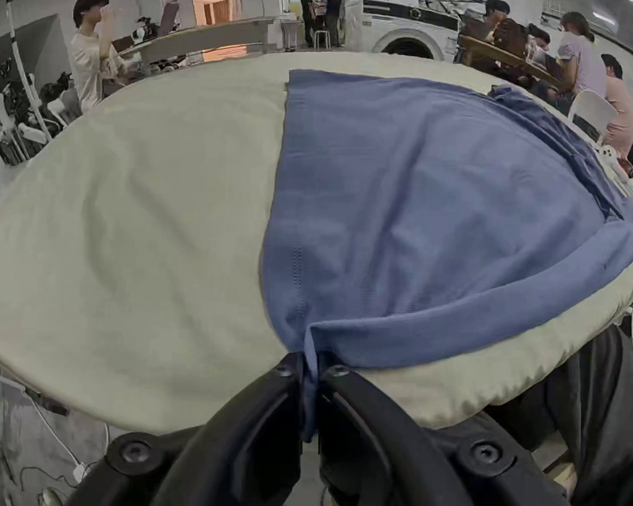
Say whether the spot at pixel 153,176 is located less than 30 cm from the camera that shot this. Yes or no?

yes

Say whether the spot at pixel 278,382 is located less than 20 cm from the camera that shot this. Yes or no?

yes

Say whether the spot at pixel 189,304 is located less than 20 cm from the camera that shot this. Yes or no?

yes

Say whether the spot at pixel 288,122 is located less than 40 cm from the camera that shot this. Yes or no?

yes

